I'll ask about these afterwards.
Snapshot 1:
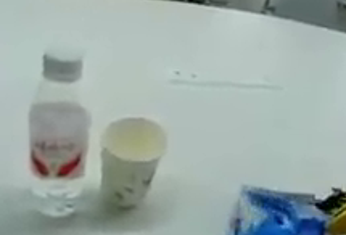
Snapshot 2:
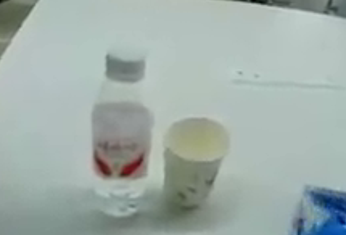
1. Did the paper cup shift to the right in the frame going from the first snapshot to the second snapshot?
Yes.
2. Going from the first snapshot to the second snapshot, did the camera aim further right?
No.
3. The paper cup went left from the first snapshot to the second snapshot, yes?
No.
